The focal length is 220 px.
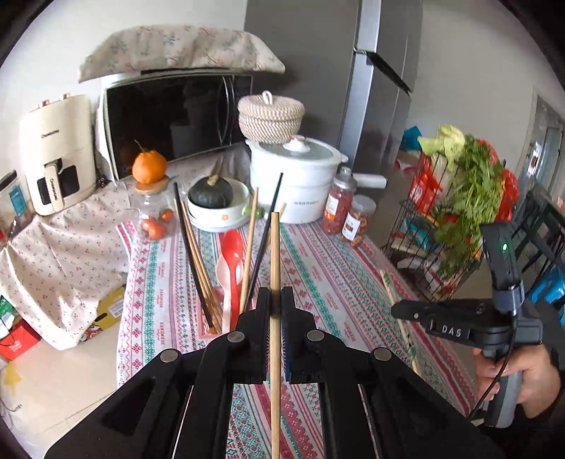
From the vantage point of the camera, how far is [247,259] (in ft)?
0.885

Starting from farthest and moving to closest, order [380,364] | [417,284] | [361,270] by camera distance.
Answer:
[417,284], [361,270], [380,364]

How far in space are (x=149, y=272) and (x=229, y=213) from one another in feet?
0.712

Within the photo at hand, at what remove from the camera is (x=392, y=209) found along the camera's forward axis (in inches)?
59.12

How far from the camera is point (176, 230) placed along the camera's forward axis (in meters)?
0.501

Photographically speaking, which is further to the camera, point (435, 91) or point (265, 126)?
point (435, 91)

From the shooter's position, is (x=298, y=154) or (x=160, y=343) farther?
(x=298, y=154)

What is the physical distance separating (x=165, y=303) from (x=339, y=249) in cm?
40.6

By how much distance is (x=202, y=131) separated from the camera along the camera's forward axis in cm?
56.9

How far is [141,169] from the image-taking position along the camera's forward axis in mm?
381

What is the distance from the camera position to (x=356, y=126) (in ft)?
1.999

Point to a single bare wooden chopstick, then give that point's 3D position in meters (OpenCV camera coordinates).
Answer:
(274, 268), at (-0.001, 0.019, 0.132)

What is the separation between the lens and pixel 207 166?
0.689 metres

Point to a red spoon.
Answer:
[232,247]

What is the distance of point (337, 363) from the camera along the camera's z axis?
60mm

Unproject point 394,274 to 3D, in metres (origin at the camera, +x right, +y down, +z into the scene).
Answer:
(0.284, 0.087, 0.459)

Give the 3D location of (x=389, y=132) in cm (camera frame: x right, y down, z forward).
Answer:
(57.4, -53.5, 89.5)

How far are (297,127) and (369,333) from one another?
50.0 cm

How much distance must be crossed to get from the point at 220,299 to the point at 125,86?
50.9 cm
